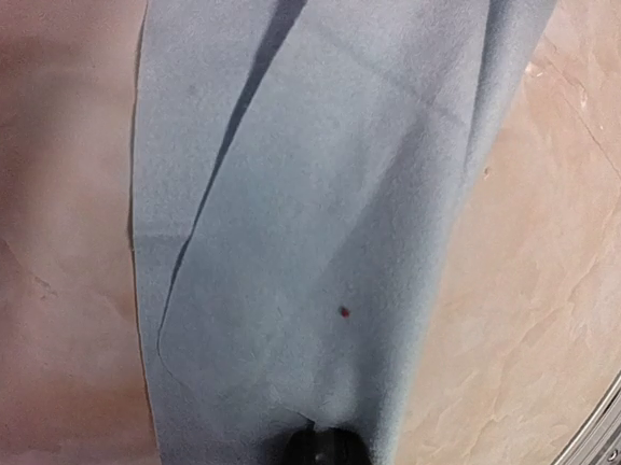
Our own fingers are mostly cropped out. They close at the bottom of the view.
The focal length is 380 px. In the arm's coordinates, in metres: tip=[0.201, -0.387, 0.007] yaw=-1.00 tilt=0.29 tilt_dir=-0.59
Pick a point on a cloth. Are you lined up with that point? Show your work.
Cloth: pixel (314, 137)
Going straight down, the gripper lands at: (323, 447)
Gap right in the picture ~ 0.000 m
Gap up in the picture ~ 0.077 m
Picture right, in the arm's axes = (cos(yaw), sin(yaw)) = (cos(-1.00), sin(-1.00)) = (0.540, -0.841)
Picture up, in the arm's axes = (-sin(yaw), cos(yaw)) = (0.841, 0.540)
Move = gap right * picture right + gap up * picture up = 0.000 * (0.540, -0.841) + 0.077 * (0.841, 0.540) = (0.065, 0.042) m
Target = tip + move = (0.201, -0.387) + (0.065, 0.042) = (0.266, -0.345) m
Length of the move = sqrt(0.065**2 + 0.042**2) = 0.077 m
Lined up (within 0.02 m)? 0.077 >= 0.02, so no
